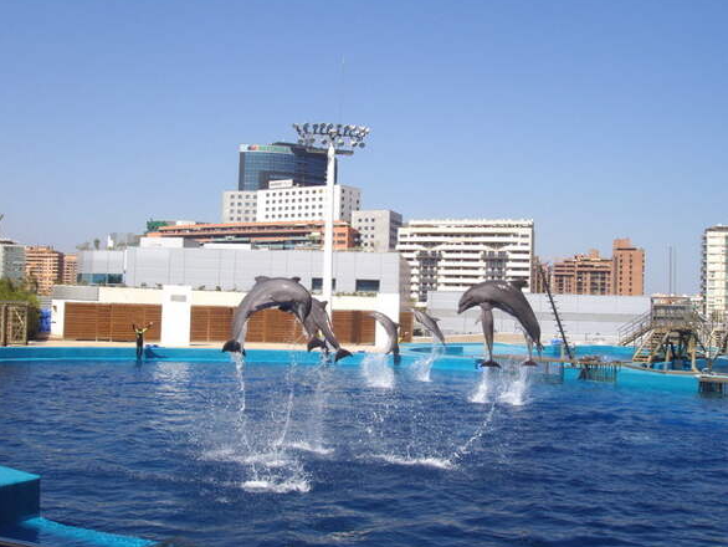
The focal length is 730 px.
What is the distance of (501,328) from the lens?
5823 cm

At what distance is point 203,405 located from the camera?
1974 centimetres

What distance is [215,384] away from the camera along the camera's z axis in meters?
24.2

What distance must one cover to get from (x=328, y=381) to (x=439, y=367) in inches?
276

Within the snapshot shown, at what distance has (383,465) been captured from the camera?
13.5 metres

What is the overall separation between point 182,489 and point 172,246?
48.3 m

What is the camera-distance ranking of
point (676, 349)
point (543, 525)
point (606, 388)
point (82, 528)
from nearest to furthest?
point (82, 528) < point (543, 525) < point (606, 388) < point (676, 349)

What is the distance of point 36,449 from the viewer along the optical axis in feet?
44.8

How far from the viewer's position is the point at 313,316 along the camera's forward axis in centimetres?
1407

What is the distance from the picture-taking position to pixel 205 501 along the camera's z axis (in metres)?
10.8

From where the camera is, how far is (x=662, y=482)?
13287 millimetres

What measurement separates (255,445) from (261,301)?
386 cm

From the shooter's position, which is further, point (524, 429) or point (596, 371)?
point (596, 371)

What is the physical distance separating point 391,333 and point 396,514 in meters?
19.0

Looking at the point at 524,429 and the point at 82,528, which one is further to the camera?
the point at 524,429

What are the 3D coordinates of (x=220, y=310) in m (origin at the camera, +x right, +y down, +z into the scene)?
(-7.50, 1.92, 38.19)

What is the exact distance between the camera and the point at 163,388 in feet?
74.7

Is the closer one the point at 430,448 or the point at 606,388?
the point at 430,448

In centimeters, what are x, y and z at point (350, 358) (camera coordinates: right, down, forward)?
(-59, 386, 3313)

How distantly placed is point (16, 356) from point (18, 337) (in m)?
3.85

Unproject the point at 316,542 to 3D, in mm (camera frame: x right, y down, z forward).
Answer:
(-604, 3397, 9235)

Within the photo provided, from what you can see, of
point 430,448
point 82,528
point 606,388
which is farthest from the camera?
point 606,388

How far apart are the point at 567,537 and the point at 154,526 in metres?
5.55
